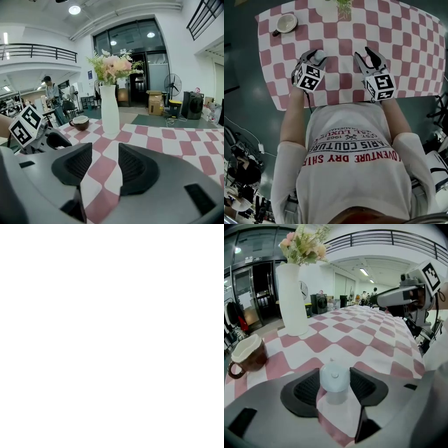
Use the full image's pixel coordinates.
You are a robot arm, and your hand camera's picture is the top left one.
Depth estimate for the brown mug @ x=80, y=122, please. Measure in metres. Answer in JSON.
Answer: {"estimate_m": 0.357}
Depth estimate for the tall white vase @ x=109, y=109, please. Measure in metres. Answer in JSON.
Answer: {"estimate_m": 0.310}
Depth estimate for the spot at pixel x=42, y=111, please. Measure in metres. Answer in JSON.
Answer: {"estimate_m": 1.095}
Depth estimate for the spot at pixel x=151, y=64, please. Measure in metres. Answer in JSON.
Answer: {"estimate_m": 2.370}
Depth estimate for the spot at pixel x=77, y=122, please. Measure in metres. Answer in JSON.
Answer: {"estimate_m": 0.355}
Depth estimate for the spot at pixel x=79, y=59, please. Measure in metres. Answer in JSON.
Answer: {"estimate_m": 3.292}
